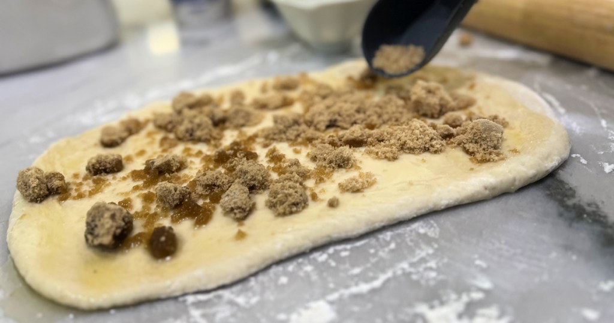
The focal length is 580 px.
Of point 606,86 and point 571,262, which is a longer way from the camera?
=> Point 606,86
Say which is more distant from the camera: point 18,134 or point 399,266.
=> Point 18,134
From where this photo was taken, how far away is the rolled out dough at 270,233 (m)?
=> Approx. 0.378 meters
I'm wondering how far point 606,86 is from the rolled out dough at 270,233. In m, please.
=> Approx. 0.359 meters
